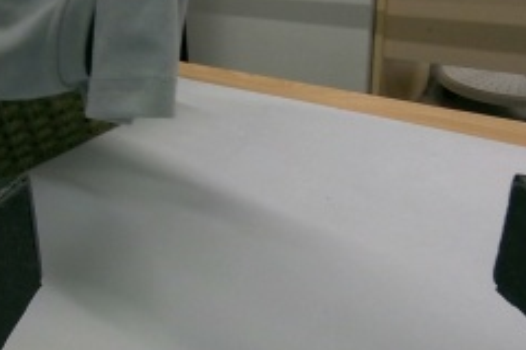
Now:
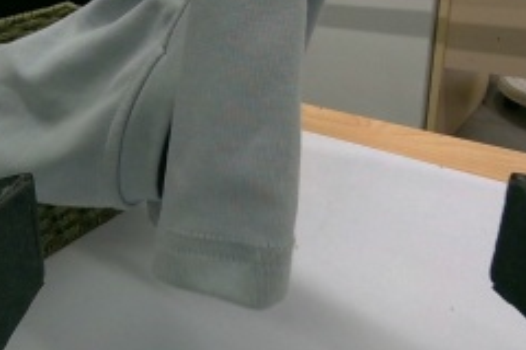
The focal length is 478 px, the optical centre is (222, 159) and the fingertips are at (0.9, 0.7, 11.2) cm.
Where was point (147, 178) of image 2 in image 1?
[79, 59]
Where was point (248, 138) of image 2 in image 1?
[141, 8]
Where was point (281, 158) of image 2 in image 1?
[162, 19]
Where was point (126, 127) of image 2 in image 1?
[61, 22]
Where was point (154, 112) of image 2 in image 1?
[82, 9]
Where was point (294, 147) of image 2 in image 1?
[171, 13]
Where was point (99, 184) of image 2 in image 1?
[44, 70]
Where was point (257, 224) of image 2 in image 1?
[148, 63]
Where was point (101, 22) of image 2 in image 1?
out of view
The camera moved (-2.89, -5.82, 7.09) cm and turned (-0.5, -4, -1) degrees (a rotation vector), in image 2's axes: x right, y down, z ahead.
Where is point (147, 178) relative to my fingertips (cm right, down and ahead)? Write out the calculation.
Same point in image 1: (79, 59)
Lens distortion: small
With the camera's turn undone = (79, 59) rotated by (0.5, 4, 1) degrees = (116, 54)
Parallax in y = 54 - 178 = -124 px
Pixels from centre = 54 - 159 = -105 px
Depth = (focal length * move down - pixels from centre * move ahead) / parallax = (478 * (-5.82) - (-105) * 7.09) / (-124) = (-2781.96 - (-744.45)) / (-124) = -2037.51 / (-124) = 16.4 cm
Right of the camera = (x - centre x) * depth / focal length = (147 - 222) * 16.4 / 478 = -2.6 cm
Down from the camera = (y - centre y) * depth / focal length = (178 - 159) * 16.4 / 478 = 0.7 cm
From the fingertips = (right, down, depth) - fingertips = (-2.6, 0.7, 16.4) - (0.9, 0.7, 11.2) = (-3.5, 0.0, 5.2) cm
Is that point where the fingertips would close? no
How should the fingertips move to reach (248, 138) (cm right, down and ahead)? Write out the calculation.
Same point in image 1: (141, 8)
Lens distortion: small
With the camera's turn undone = (141, 8) rotated by (0.5, 4, 1) degrees = (177, 4)
Parallax in y = 4 - 138 = -134 px
Pixels from centre = 4 - 159 = -155 px
Depth = (focal length * move down - pixels from centre * move ahead) / parallax = (478 * (-5.82) - (-155) * 7.09) / (-134) = (-2781.96 - (-1098.95)) / (-134) = -1683.01 / (-134) = 12.6 cm
Right of the camera = (x - centre x) * depth / focal length = (248 - 222) * 12.6 / 478 = 0.7 cm
Down from the camera = (y - centre y) * depth / focal length = (138 - 159) * 12.6 / 478 = -0.6 cm
From the fingertips = (right, down, depth) - fingertips = (0.7, -0.6, 12.6) - (0.9, 0.7, 11.2) = (-0.2, -1.3, 1.4) cm
Is that point where the fingertips would close? no
